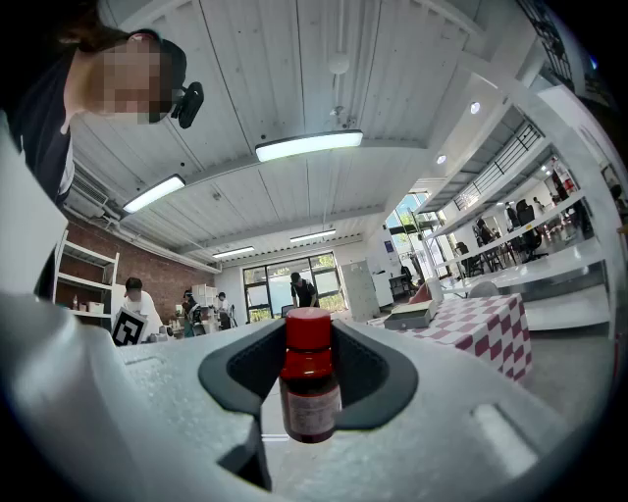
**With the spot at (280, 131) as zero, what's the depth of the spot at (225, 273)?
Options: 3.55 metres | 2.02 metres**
3.55 metres

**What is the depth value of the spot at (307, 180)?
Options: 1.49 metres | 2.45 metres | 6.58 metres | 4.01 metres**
2.45 metres

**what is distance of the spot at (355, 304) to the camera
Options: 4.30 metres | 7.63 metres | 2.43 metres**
4.30 metres

